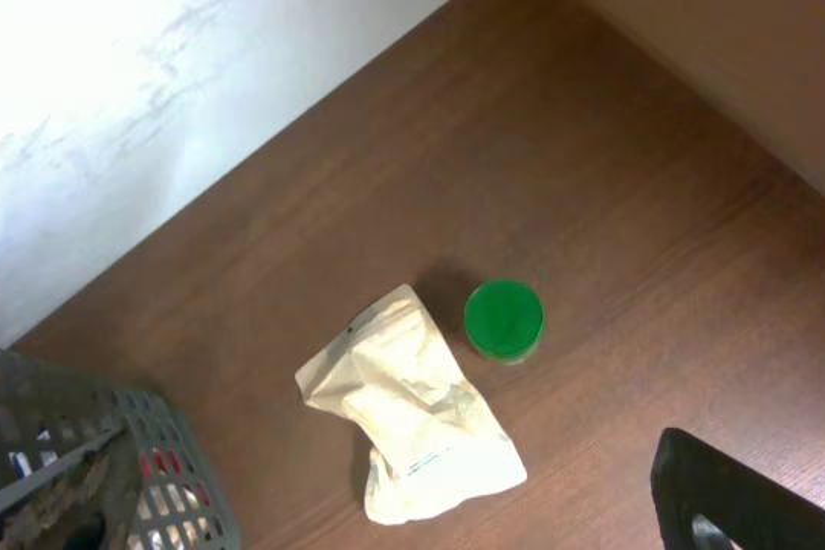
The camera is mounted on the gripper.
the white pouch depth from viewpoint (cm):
47.0
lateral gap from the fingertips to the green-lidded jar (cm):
right by 8.5
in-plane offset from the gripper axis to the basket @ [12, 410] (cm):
left by 25.4, down by 14.2
